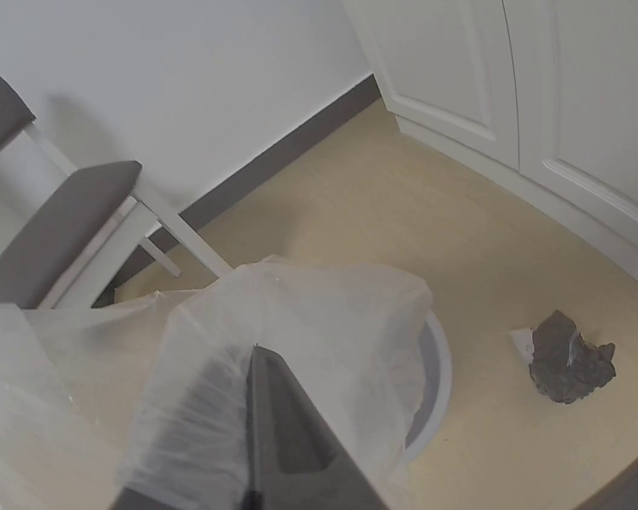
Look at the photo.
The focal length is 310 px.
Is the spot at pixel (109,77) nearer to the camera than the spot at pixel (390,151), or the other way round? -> The spot at pixel (109,77)
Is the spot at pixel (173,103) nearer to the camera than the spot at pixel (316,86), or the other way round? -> The spot at pixel (173,103)
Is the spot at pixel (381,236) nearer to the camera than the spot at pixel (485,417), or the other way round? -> The spot at pixel (485,417)
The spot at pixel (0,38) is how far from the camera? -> 36.8 centimetres
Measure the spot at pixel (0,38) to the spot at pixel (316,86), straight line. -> 90.0 centimetres
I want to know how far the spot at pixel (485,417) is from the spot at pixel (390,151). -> 64.1 centimetres
